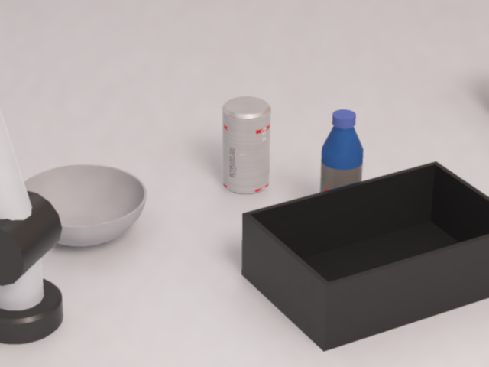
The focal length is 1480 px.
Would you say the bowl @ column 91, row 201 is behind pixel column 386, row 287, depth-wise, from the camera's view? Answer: Yep
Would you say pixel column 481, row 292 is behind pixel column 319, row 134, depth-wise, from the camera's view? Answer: Nope
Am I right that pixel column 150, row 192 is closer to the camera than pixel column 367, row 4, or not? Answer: Yep
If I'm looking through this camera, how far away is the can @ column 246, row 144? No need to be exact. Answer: Close to 2.0 m.
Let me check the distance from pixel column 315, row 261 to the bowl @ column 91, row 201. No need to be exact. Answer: They're about 0.3 m apart.
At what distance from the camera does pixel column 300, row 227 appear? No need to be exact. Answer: 1.9 m from the camera.
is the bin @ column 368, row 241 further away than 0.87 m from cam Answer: Yep
